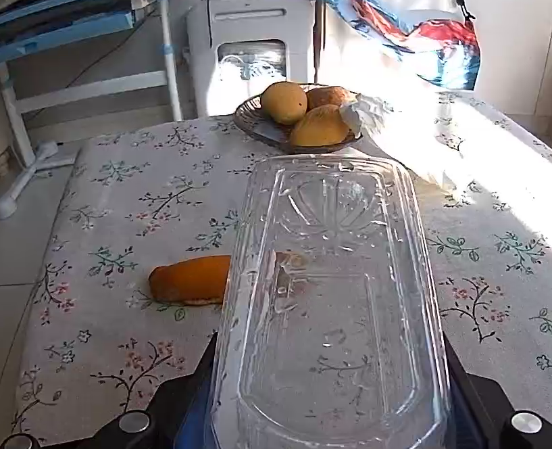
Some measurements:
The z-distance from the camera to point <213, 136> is 413 millimetres.
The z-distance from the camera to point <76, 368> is 205 millimetres.
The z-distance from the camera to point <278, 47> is 1121 millimetres.
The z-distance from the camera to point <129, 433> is 70 millimetres.
